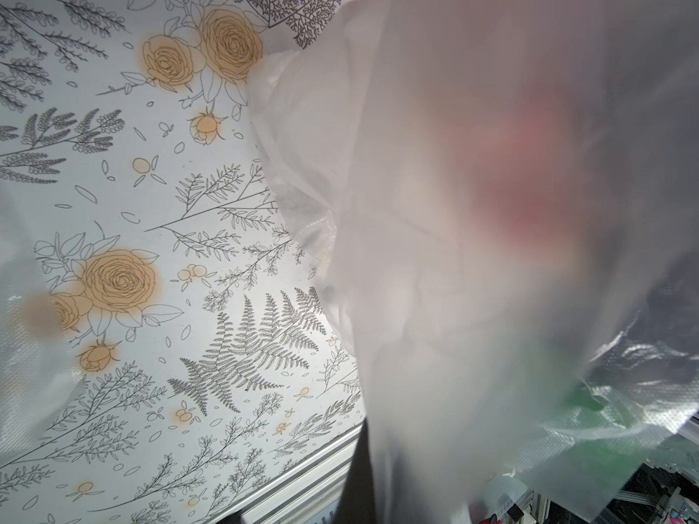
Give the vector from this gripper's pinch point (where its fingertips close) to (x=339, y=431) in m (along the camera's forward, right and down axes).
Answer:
(0.264, -0.019, 0.142)

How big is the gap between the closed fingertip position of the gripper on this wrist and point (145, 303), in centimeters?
21.2

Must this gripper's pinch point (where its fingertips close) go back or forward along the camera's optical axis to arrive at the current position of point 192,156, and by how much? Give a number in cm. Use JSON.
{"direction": "forward", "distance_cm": 12.5}

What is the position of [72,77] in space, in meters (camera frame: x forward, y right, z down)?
(0.185, -0.159, -0.100)

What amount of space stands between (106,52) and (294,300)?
20.1 cm

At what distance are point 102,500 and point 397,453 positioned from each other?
317 millimetres

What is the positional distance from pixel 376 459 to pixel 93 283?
0.234 metres

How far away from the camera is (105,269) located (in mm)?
218

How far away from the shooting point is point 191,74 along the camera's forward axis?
0.676 ft

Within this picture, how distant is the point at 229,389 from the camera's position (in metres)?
0.283

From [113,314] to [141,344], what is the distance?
1.16 inches

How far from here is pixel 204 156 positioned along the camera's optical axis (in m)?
0.223

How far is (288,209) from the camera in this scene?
252mm

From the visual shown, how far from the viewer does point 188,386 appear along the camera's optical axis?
0.266m

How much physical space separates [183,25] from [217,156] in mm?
75

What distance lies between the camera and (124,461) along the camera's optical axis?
26.1 centimetres

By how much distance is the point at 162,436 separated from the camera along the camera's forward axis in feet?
0.882

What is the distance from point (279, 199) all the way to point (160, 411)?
193mm

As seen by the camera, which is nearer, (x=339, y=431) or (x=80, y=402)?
(x=80, y=402)

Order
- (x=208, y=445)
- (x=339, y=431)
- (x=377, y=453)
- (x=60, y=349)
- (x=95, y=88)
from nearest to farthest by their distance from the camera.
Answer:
1. (x=377, y=453)
2. (x=95, y=88)
3. (x=60, y=349)
4. (x=208, y=445)
5. (x=339, y=431)

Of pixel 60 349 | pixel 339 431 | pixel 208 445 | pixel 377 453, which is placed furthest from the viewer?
pixel 339 431

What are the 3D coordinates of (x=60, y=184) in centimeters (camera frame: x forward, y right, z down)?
(19.6, -17.5, -4.5)

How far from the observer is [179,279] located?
0.783ft

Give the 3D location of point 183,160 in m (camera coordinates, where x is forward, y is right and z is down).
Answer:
(0.218, -0.115, -0.067)

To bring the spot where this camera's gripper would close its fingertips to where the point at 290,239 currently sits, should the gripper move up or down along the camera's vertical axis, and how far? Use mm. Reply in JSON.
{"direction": "up", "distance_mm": 68}

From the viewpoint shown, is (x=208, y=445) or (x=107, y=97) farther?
(x=208, y=445)

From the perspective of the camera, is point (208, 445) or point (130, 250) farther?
point (208, 445)
